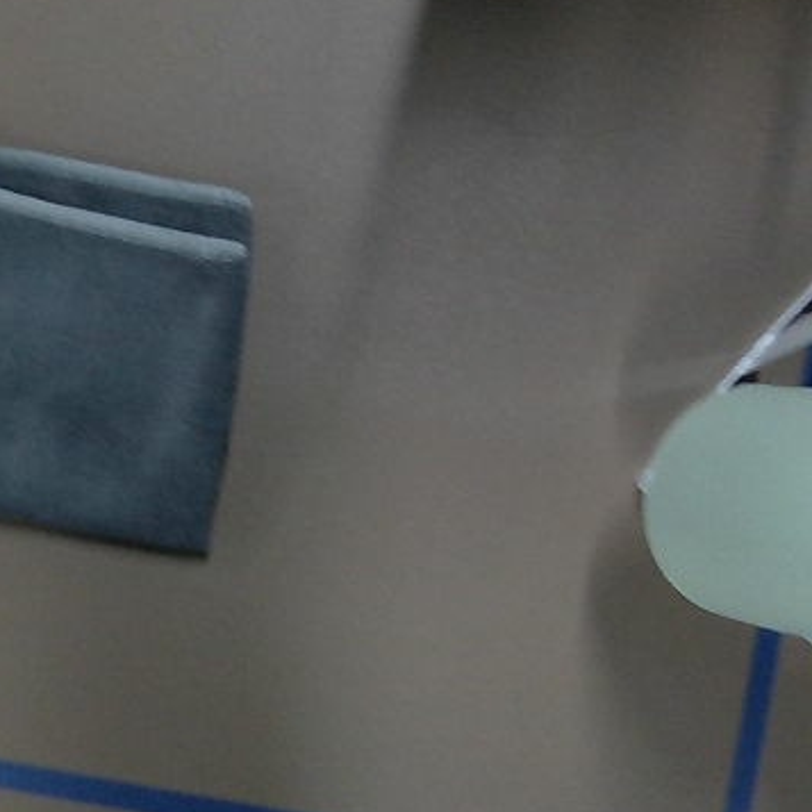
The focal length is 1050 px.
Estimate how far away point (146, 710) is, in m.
0.375
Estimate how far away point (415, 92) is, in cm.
41.0
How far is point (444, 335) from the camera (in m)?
0.398
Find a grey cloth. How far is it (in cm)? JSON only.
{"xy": [67, 346], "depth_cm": 38.8}
